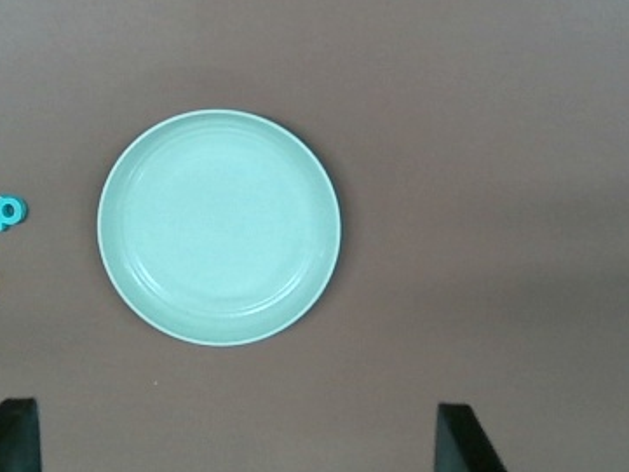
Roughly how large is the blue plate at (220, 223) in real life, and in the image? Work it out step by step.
True span ≈ 19.8 cm
Edge pixels: (134, 142), (304, 312)
Span in the image = √((304 − 134)² + (312 − 142)²) = 240 px
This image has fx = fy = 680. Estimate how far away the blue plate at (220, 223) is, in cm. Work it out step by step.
Distance = focal length × true span ÷ span in the image = 680 × 19.8 ÷ 240 = 56.1 cm
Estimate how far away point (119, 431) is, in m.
0.609
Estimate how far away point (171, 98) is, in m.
0.560
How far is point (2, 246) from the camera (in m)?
0.585
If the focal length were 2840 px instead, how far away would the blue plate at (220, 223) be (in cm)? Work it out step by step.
Distance = focal length × true span ÷ span in the image = 2840 × 19.8 ÷ 240 = 234.3 cm
